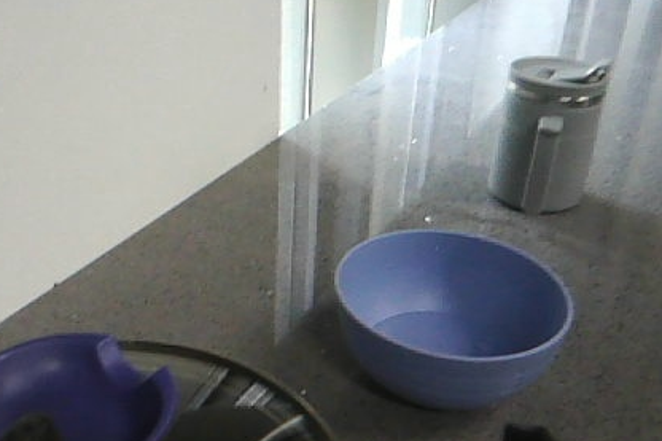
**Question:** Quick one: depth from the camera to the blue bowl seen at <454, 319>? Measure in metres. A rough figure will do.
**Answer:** 0.56

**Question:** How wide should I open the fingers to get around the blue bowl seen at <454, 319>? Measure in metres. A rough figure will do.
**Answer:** 0.14

